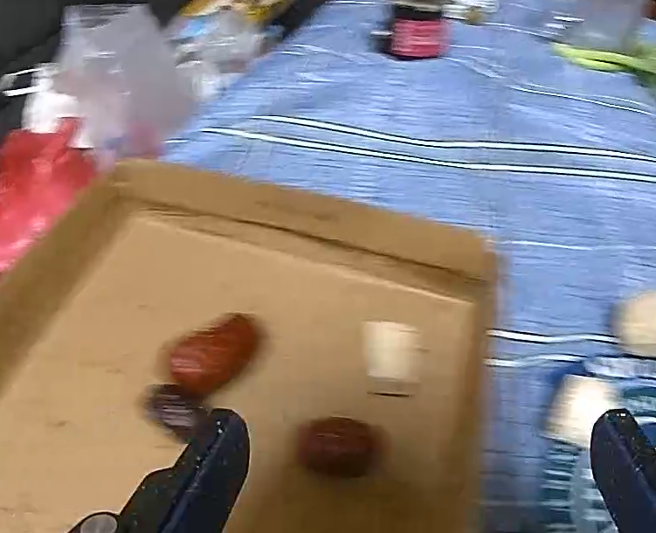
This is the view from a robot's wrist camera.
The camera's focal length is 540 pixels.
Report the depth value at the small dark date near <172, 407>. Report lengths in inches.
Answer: Looks like 7.6 inches.
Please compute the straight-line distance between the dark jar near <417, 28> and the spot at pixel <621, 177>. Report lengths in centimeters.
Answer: The distance is about 22.4 centimeters.
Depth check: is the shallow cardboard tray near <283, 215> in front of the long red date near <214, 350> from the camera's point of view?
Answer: Nope
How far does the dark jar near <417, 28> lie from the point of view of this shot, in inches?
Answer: Estimated at 17.2 inches.
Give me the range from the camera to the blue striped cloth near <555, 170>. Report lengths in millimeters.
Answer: About 329 millimeters.
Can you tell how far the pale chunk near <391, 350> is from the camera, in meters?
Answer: Approximately 0.208 meters.
